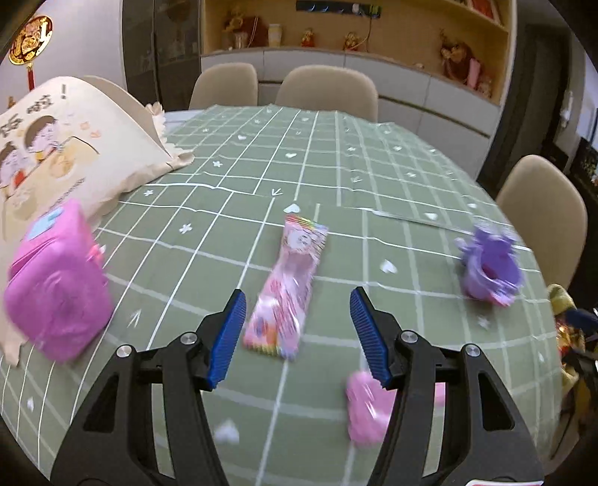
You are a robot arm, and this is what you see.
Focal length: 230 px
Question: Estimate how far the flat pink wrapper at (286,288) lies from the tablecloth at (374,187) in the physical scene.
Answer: 186 mm.

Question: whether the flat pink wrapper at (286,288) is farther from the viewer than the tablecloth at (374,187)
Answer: No.

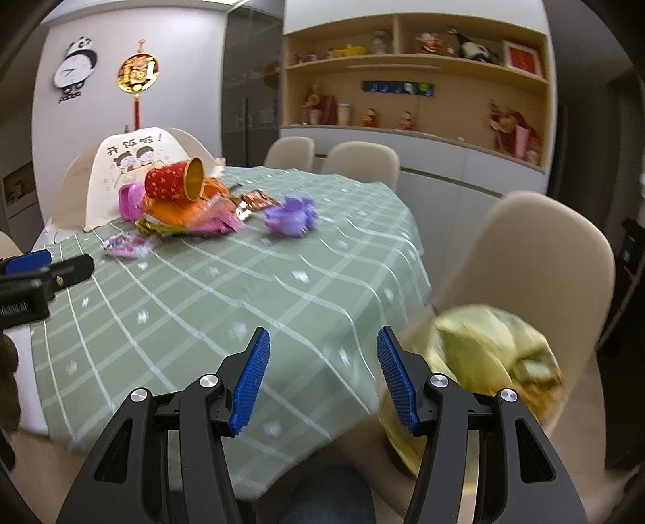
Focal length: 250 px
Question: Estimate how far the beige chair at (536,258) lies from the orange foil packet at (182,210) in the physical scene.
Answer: 683 mm.

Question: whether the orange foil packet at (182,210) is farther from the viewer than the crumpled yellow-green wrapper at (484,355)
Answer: Yes.

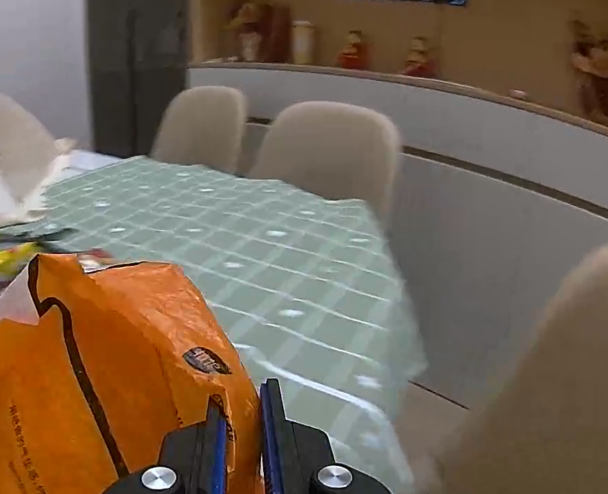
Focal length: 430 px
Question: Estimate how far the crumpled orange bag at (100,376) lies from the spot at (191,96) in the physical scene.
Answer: 1422 mm.

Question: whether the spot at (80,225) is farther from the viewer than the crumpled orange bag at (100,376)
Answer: Yes.

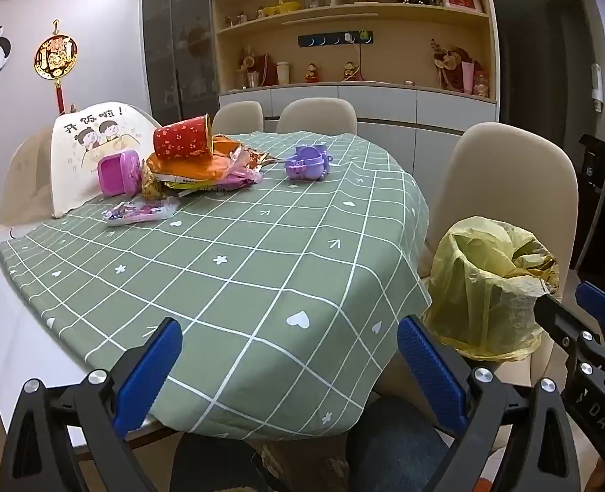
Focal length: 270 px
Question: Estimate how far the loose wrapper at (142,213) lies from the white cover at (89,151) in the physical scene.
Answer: 354 mm.

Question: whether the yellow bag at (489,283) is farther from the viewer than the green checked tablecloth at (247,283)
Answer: Yes.

